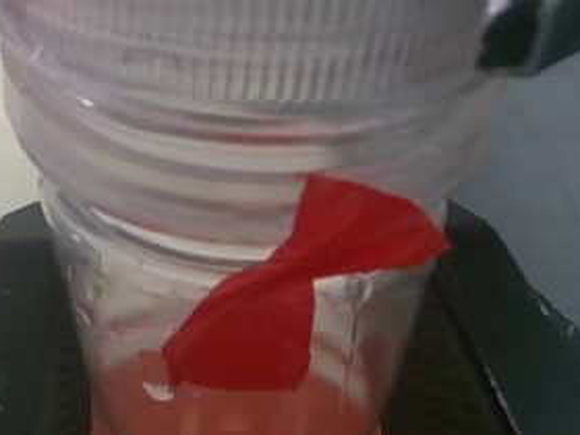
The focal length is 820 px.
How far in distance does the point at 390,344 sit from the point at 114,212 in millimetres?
25

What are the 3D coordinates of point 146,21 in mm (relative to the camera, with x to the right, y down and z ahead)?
(-9, -12, 50)

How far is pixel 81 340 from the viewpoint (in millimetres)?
69

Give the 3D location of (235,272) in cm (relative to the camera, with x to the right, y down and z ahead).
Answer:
(-0.4, 0.4, 6.0)

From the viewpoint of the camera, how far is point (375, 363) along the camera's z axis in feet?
0.228

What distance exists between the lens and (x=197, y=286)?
61 millimetres

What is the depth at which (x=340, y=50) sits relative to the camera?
52 millimetres

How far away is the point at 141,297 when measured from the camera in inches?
2.47

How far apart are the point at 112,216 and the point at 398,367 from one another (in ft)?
0.096

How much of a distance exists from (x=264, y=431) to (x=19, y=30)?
3.8 centimetres

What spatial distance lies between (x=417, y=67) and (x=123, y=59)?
0.019 meters

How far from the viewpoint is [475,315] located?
0.067 meters

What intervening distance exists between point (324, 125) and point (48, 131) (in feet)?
0.064

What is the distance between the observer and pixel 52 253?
6.8 centimetres

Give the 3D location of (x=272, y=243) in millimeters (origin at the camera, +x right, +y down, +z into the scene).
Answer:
(-1, 2, 59)

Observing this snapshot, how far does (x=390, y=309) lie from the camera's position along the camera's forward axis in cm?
6.6

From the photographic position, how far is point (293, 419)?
69mm
